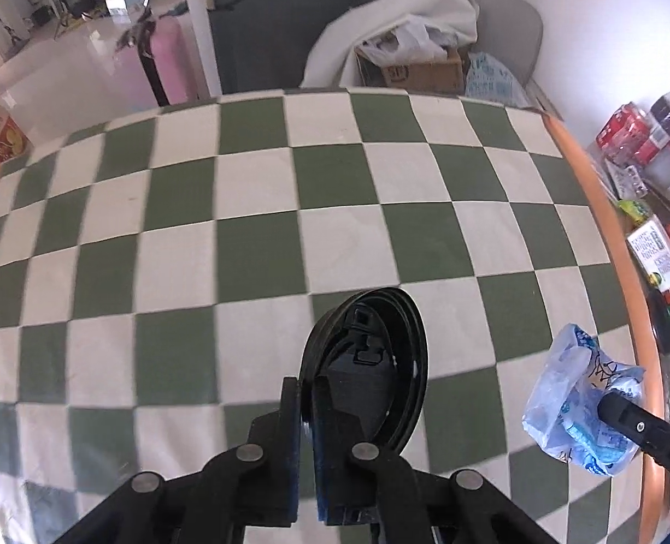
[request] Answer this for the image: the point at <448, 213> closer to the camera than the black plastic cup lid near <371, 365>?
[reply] Nope
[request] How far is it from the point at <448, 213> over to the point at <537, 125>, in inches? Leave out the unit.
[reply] 10.3
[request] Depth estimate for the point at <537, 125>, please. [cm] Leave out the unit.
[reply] 38.9
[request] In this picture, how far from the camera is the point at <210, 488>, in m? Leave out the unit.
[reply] 0.057
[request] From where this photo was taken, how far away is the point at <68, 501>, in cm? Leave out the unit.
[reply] 16.6
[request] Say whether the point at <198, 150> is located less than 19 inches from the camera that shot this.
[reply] Yep
